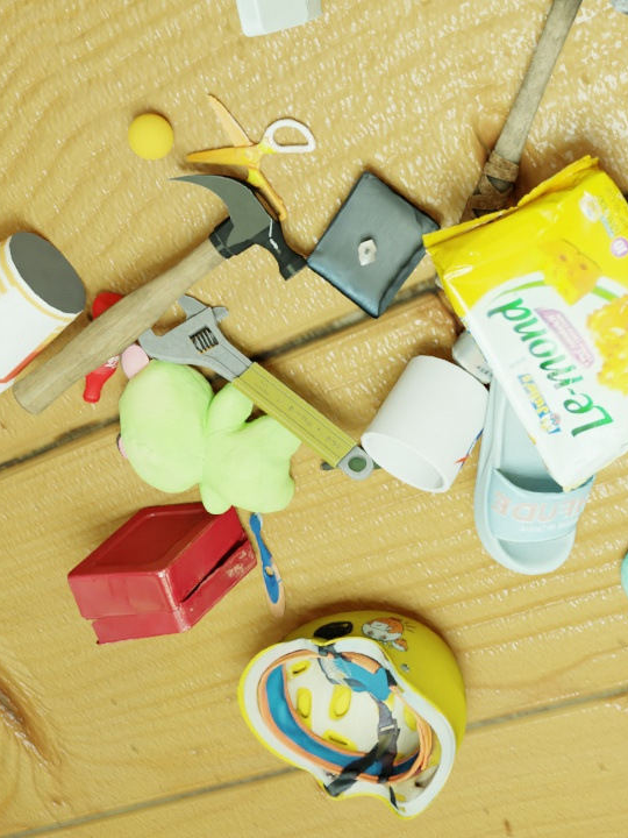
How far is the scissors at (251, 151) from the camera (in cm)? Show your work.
Edges: (207, 97), (316, 142)
Actual size across the view ≈ 10.7 cm
Size in pixels = √((316 − 207)² + (142 − 97)²) = 118 px
Focal length ≈ 1070 px
Distance from the camera = focal length × actual size ÷ size in pixels = 1070 × 10.7 ÷ 118 = 97.0 cm
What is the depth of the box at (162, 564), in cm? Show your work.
Edges: (95, 635), (236, 512)
Actual size across the view ≈ 19.2 cm
Size in pixels = √((236 − 95)² + (635 − 512)²) = 187 px
Distance from the camera = focal length × actual size ÷ size in pixels = 1070 × 19.2 ÷ 187 = 109.9 cm
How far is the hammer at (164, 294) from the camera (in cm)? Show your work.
Edges: (13, 389), (287, 242)
Actual size across the view ≈ 28.8 cm
Size in pixels = √((287 − 13)² + (389 − 242)²) = 311 px
Distance from the camera = focal length × actual size ÷ size in pixels = 1070 × 28.8 ÷ 311 = 99.1 cm
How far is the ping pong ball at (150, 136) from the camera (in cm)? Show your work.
Edges: (150, 112), (150, 160)
Actual size across the view ≈ 4.3 cm
Size in pixels = 160 − 112 = 48 px
Distance from the camera = focal length × actual size ÷ size in pixels = 1070 × 4.3 ÷ 48 = 95.9 cm
